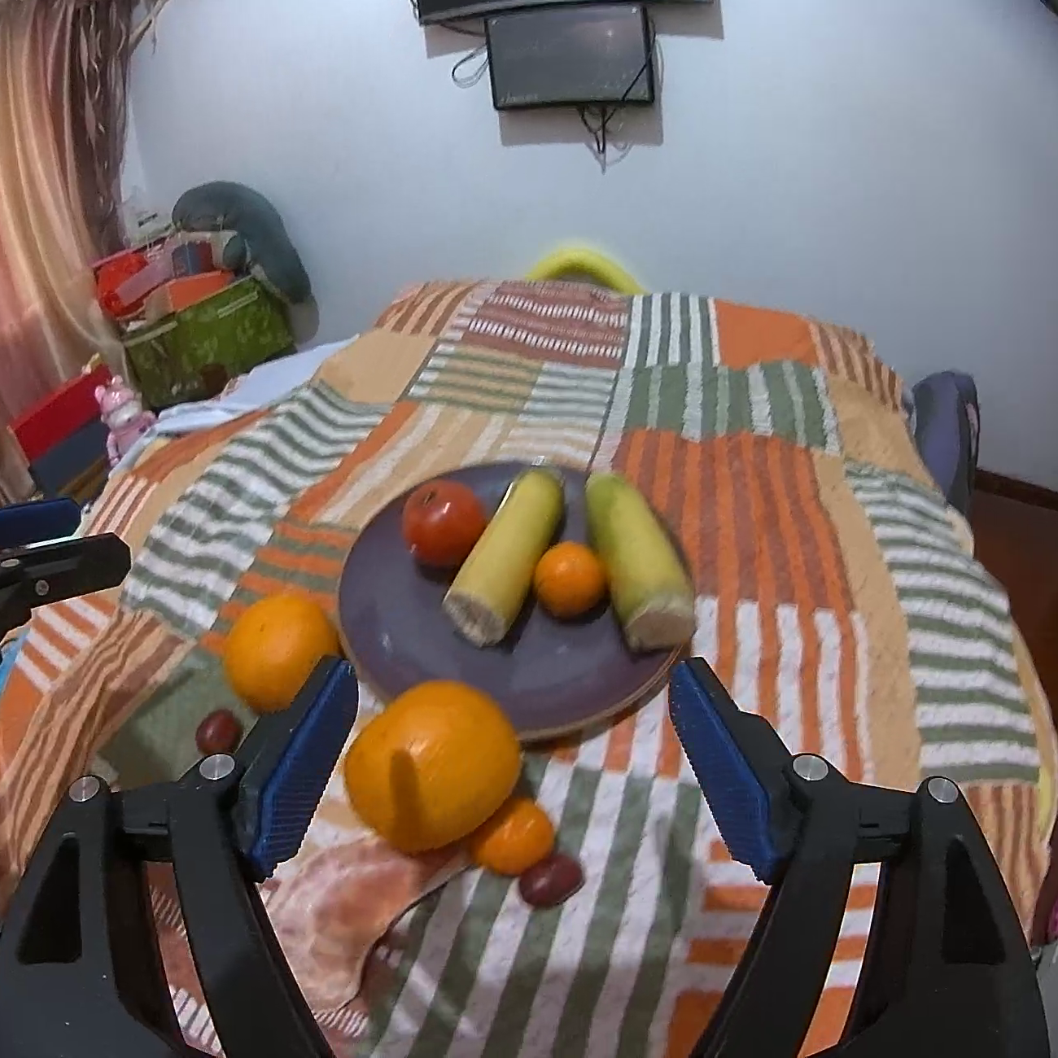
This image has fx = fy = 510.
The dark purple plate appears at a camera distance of 26.7 centimeters.
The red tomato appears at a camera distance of 26.8 centimeters.
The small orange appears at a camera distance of 25.1 centimeters.
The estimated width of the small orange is 3.8 centimeters.
